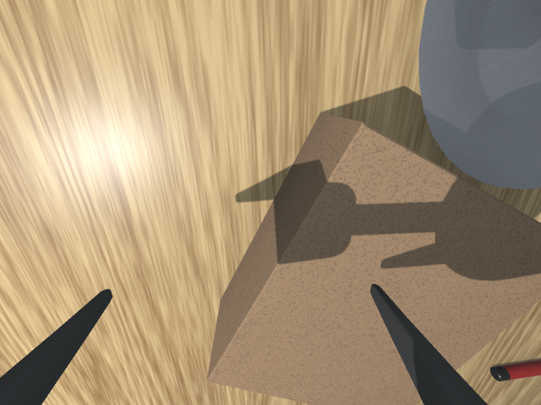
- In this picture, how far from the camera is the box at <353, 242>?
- It's about 105 mm away.
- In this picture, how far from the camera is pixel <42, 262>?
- It's about 170 mm away.
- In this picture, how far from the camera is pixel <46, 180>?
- It's about 147 mm away.
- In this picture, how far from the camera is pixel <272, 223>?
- It's about 141 mm away.
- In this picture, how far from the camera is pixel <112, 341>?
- It's about 206 mm away.
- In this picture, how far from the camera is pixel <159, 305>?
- It's about 193 mm away.
